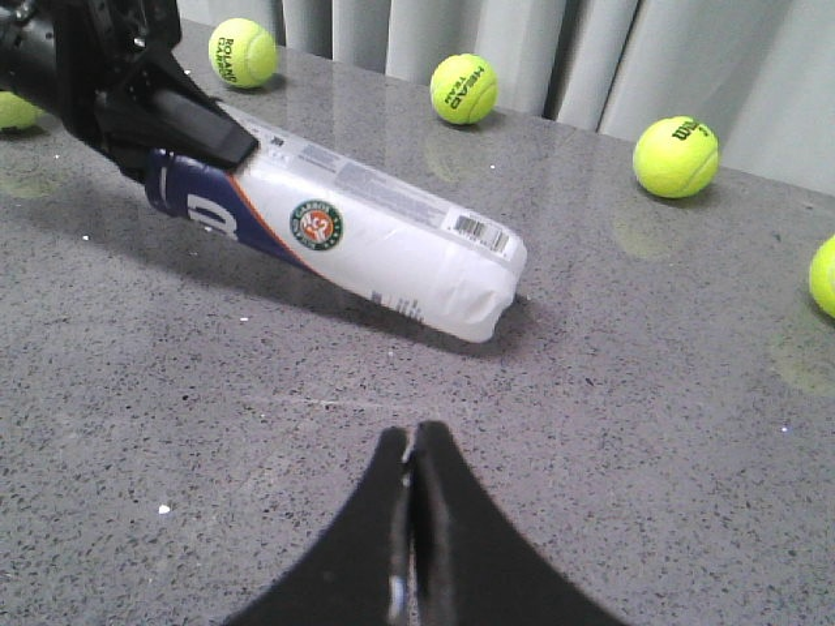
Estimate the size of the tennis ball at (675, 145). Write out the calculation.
Real size: about 6.6 cm
Endpoints: (675, 116), (675, 197)
Size in pixels = 197 - 116 = 81 px
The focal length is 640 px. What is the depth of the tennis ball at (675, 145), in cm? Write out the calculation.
Depth = focal length * real size / size in pixels = 640 * 6.6 / 81 = 52.1 cm
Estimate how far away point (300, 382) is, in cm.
35.6
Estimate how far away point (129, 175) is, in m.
0.374
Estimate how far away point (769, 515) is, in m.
0.315
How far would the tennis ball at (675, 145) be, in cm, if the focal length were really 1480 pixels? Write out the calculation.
Depth = focal length * real size / size in pixels = 1480 * 6.6 / 81 = 120.6 cm
